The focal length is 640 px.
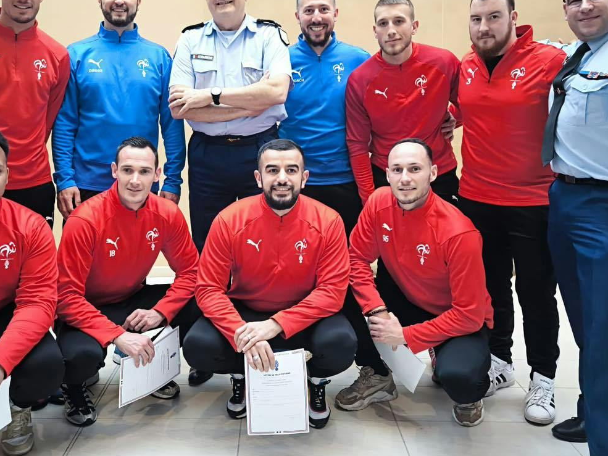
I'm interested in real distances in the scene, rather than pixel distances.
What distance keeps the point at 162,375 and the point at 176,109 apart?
115cm

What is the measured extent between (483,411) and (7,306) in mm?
2000

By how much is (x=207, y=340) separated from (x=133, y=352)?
29 centimetres

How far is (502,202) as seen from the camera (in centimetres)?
275

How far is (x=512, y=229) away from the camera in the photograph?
9.07 feet

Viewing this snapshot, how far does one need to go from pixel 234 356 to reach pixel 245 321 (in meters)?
0.15

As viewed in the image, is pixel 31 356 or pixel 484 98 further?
pixel 484 98

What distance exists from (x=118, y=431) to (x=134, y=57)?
66.0 inches

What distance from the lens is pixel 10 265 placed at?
2323 millimetres

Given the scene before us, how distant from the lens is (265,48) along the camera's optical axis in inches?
117

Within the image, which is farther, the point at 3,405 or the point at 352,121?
the point at 352,121

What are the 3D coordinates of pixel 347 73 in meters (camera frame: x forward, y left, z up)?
(3.17, -0.21, 0.76)

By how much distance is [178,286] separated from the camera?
280cm

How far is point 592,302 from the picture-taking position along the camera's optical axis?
7.36 ft

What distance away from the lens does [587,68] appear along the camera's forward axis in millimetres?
2252

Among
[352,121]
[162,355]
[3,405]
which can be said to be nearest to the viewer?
[3,405]

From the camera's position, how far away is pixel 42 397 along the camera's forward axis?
232cm

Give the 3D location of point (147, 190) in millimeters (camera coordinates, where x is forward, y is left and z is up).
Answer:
(2688, 664, 159)

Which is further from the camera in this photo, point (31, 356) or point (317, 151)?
point (317, 151)

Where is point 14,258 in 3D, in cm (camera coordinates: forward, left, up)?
(233, 107, -11)

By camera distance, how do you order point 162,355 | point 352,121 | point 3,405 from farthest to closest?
point 352,121 → point 162,355 → point 3,405

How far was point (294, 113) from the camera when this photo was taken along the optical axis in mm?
3181

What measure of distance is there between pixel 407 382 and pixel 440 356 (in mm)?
179
